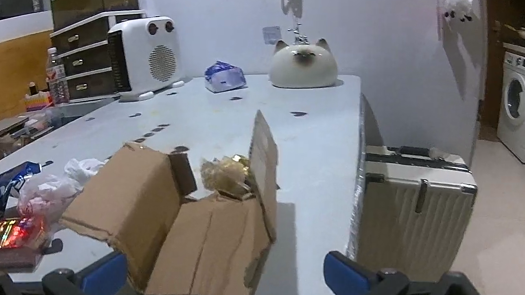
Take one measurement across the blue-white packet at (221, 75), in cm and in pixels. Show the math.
True size ≈ 10.4 cm
Edges: (204, 79), (243, 72)
Size in the image = sqrt((243 - 204)^2 + (79 - 72)^2) = 40 px
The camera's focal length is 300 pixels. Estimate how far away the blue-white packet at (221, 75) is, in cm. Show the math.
Depth = focal length * true size / size in the image = 300 * 10.4 / 40 = 78.0 cm
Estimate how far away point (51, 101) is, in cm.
104.1
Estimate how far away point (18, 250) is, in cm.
22.3
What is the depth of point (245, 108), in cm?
59.9
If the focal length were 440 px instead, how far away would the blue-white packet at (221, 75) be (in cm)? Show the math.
Depth = focal length * true size / size in the image = 440 * 10.4 / 40 = 114.4 cm
